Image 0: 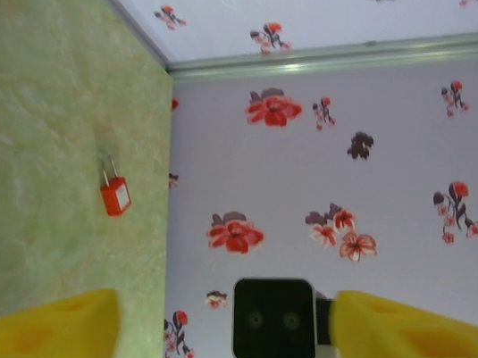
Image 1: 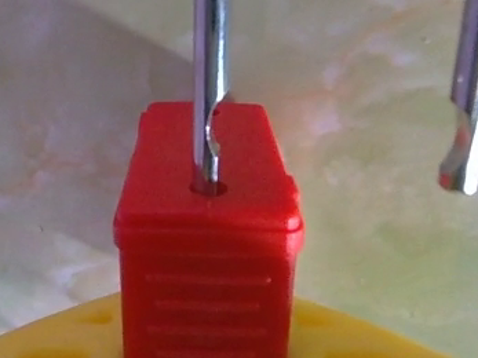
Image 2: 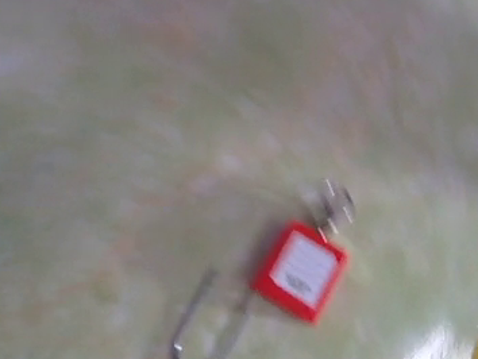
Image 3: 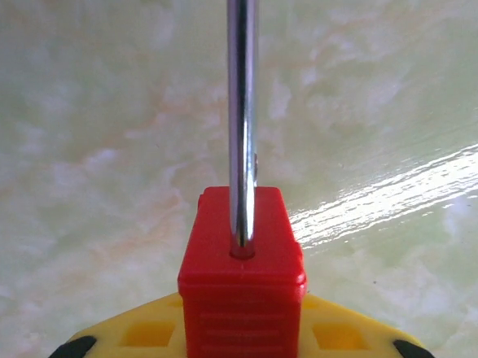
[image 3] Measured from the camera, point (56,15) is 12.8 centimeters away.
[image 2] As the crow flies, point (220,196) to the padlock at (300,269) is 6.5 centimeters.
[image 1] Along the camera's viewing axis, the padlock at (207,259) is 6.0 centimeters out.
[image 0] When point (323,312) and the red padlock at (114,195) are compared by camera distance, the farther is the red padlock at (114,195).
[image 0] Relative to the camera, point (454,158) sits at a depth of 68.3 centimeters.
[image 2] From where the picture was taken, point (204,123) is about 33.5 centimeters away.
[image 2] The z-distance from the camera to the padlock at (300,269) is 29.9 centimeters.
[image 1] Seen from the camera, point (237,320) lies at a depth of 6.3 centimeters.
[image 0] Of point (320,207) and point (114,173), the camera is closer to point (114,173).
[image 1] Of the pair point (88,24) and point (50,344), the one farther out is point (88,24).
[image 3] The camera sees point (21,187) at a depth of 15.4 centimeters.
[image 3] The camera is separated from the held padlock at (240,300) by 5.1 centimeters.
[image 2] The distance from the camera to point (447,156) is 36.1 centimeters.
